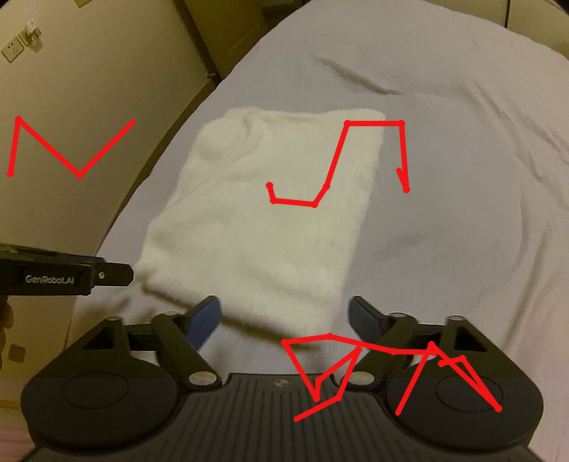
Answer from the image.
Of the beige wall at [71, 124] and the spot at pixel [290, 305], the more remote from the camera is the beige wall at [71, 124].
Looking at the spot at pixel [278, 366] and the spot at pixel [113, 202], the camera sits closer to the spot at pixel [278, 366].
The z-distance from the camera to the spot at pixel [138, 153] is 53.9 inches.
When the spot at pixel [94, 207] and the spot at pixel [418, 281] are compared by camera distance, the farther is the spot at pixel [94, 207].
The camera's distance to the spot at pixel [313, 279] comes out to 9.3 inches.
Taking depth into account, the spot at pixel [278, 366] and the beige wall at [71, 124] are 53.4 inches apart.
